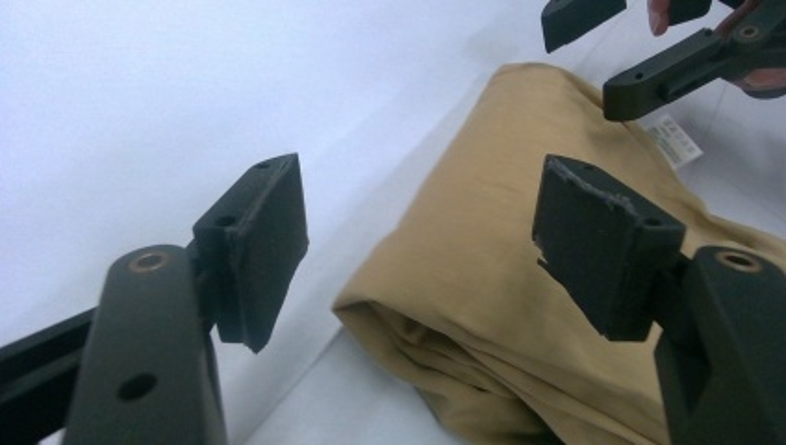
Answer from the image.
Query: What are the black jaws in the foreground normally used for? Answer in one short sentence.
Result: They are used to grasp and hold objects.
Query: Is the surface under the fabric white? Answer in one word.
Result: Yes
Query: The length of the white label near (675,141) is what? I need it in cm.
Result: 2.6
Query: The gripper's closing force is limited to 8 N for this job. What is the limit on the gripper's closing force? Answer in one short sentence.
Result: The closing force is limited to 8 N.
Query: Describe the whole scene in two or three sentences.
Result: A piece of tan fabric lies folded on a white surface. Two black gripper jaws reach in from the left and right in the foreground, and parts of another black gripper are visible at the top right.
